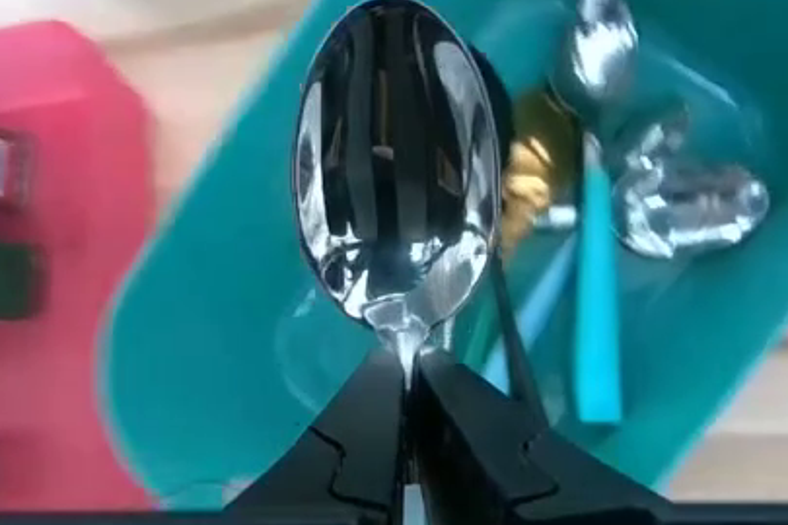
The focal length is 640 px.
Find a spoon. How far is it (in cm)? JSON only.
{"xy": [397, 140], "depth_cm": 10.3}
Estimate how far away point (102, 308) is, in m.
0.35
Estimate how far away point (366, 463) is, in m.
0.07
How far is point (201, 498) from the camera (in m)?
0.22
